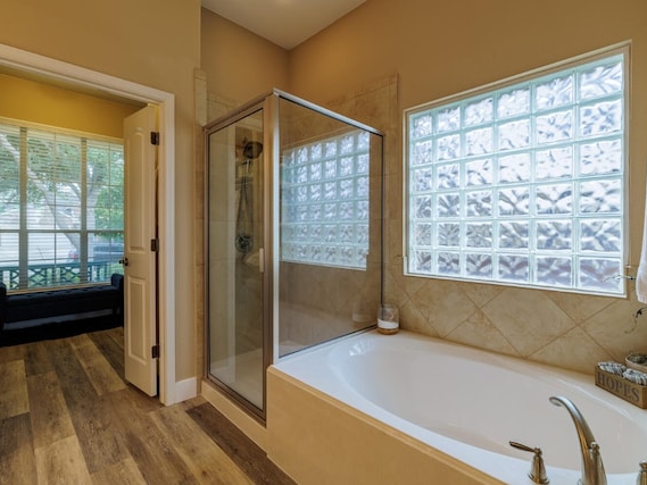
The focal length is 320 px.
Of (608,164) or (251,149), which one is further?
(251,149)

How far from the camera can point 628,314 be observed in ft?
4.70

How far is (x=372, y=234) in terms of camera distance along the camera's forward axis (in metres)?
2.36

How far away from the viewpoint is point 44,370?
2727 mm

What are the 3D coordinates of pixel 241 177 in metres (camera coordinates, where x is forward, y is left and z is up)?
(2.07, 0.53, 0.42)

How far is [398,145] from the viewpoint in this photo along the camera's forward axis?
7.46 feet

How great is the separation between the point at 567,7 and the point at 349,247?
1755mm

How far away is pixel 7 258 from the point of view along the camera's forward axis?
3752 millimetres

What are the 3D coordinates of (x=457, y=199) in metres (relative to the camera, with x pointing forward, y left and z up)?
(2.02, -0.86, 0.28)

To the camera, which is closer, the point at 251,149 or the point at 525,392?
the point at 525,392

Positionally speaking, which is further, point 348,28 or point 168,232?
point 348,28

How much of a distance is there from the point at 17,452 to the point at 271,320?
1471 millimetres

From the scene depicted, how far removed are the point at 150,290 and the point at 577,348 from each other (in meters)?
2.54

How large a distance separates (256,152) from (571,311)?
6.21ft

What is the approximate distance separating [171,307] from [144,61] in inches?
63.3

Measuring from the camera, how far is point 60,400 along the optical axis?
2.24m

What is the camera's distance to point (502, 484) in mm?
877

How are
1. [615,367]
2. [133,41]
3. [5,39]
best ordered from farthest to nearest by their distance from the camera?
1. [133,41]
2. [5,39]
3. [615,367]

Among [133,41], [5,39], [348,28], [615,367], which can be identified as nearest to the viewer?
[615,367]

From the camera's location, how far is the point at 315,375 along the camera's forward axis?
157cm

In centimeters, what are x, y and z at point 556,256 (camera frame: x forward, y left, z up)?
(165, -122, -7)

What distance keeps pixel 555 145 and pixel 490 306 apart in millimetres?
931

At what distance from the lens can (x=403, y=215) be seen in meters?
2.26
